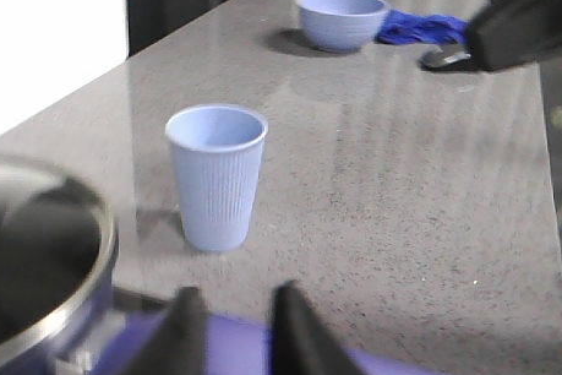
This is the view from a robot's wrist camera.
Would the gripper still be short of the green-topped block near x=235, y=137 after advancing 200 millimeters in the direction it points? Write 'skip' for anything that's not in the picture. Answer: skip
Give a pixel on a ribbed light-blue cup, and its distance along the optical axis in millimetres. Write 'skip' for anything that's not in the picture. Answer: x=213, y=175, 479 millimeters
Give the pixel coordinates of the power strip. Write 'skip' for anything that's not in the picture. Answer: skip
